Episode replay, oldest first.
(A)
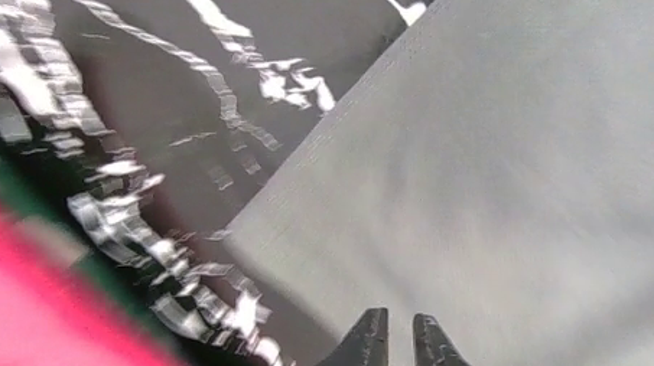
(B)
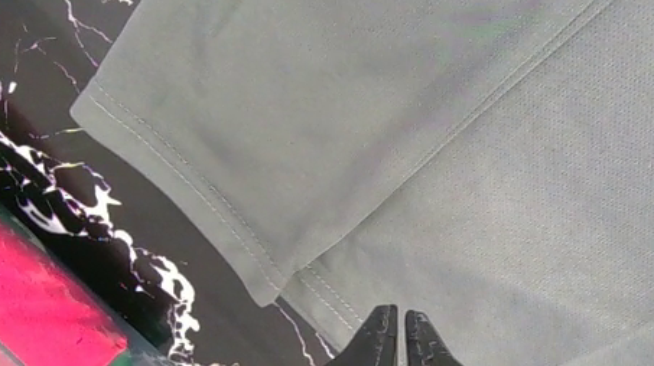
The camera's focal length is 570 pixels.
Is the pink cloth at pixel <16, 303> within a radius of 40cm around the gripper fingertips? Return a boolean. True
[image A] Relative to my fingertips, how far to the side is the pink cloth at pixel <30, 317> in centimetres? Left 14.7cm.
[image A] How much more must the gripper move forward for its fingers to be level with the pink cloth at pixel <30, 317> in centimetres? 3.9cm.
